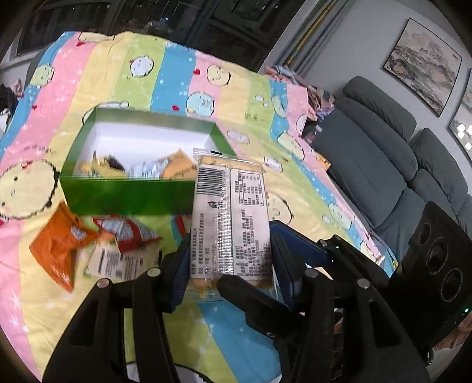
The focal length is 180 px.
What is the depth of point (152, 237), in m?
0.195
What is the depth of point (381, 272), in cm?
10.9
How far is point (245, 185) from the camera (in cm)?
13.3
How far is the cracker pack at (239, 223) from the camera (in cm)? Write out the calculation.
True span ≈ 5.1 cm
Edges: (191, 225), (268, 222)
Apparent span = √((268 − 191)² + (225 − 222)²) = 77 px
Depth = focal length × true span ÷ apparent span = 180 × 5.1 ÷ 77 = 11.9 cm
